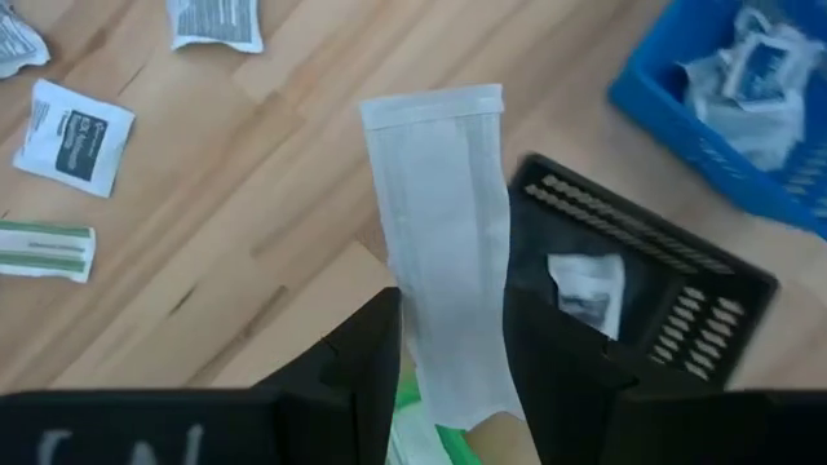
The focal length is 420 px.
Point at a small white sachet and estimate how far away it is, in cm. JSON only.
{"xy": [70, 153], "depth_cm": 23.7}
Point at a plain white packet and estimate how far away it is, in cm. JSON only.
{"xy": [432, 129], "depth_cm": 9.5}
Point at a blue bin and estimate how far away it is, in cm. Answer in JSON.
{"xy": [782, 195], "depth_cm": 21.1}
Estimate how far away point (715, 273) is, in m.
0.236
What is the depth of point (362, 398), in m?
0.063
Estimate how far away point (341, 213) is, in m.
0.254
